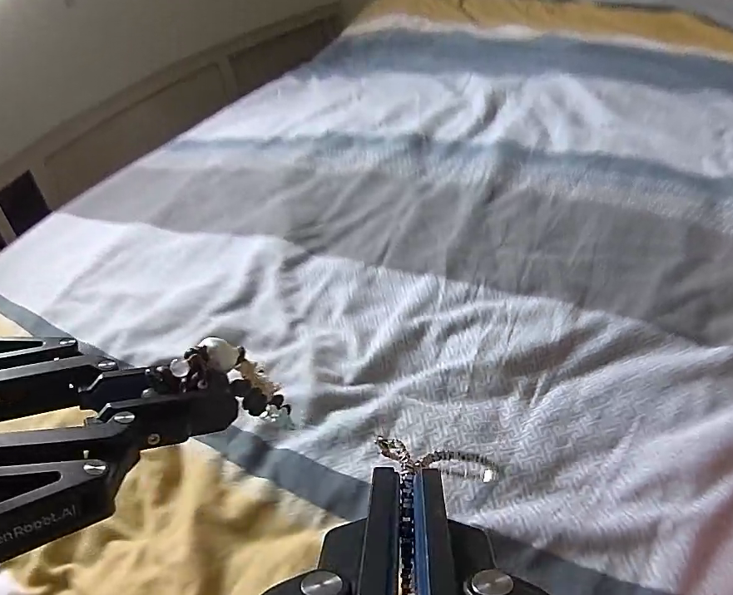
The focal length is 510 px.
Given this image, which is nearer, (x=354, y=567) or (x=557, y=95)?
(x=354, y=567)

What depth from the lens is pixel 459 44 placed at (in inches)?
42.80

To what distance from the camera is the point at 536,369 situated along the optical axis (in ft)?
1.003

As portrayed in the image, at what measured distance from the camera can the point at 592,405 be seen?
0.905 ft

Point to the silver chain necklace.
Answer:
(444, 462)

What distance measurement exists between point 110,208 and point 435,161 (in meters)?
0.495

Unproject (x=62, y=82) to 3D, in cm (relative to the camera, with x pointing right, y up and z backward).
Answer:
(-87.7, 63.8, -120.0)

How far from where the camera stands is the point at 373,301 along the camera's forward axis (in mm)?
393

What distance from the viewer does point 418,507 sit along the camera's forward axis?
0.332 ft

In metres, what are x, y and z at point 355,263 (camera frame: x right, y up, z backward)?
(-0.009, 0.030, -0.440)

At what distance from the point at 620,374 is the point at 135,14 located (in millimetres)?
1645

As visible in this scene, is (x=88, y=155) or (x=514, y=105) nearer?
(x=514, y=105)

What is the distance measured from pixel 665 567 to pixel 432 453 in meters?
0.140

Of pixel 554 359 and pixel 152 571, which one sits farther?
pixel 554 359

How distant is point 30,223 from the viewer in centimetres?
123.8

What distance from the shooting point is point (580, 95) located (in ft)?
2.228

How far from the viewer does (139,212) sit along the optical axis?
0.669m

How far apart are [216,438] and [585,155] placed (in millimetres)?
468
